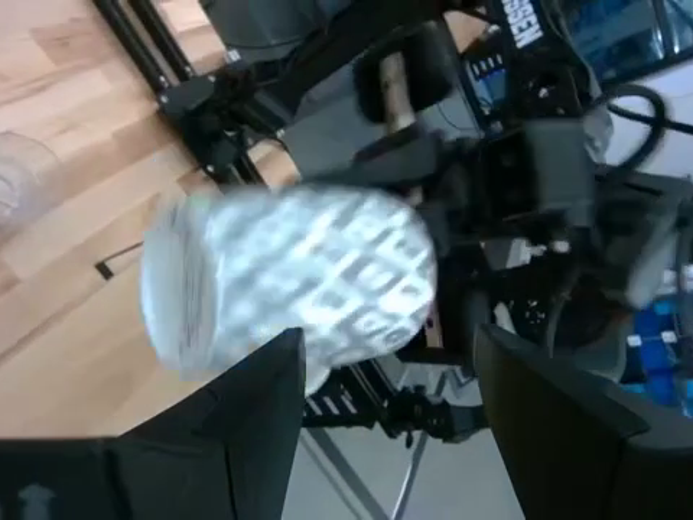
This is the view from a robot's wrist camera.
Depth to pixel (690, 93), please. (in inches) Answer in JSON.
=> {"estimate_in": 131.3}
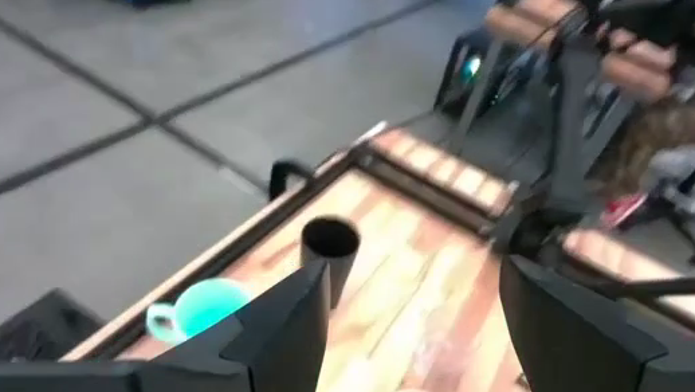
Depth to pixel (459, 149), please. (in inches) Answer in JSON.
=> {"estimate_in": 87.0}
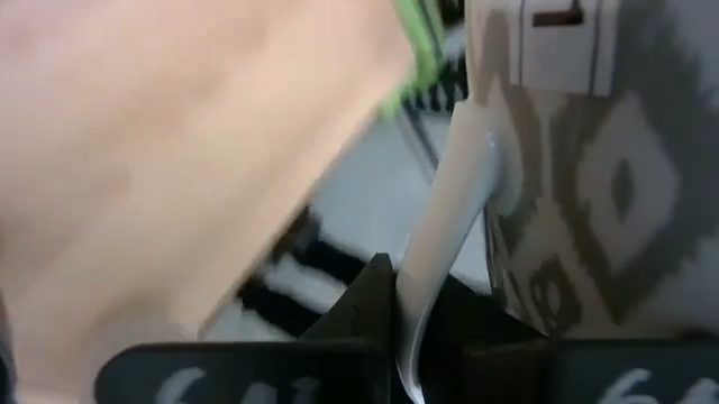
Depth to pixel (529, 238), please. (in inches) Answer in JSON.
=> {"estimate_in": 3.1}
